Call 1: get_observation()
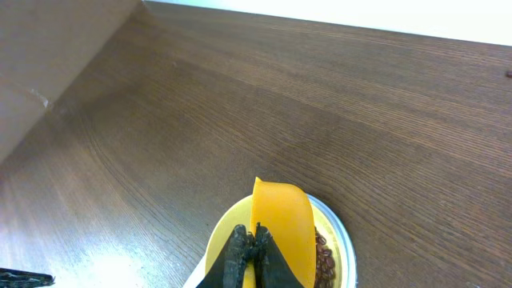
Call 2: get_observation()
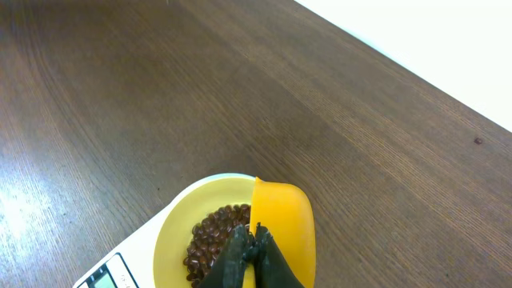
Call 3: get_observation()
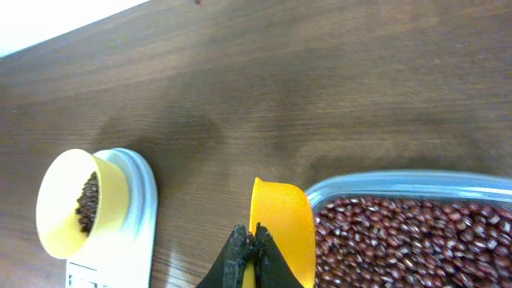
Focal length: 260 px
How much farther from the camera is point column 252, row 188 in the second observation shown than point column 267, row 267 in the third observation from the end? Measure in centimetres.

16 centimeters.

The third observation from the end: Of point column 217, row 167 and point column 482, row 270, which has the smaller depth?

Point column 482, row 270.

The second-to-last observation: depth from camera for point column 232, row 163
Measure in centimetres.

32 centimeters.

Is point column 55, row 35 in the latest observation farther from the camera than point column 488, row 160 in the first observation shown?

Yes.

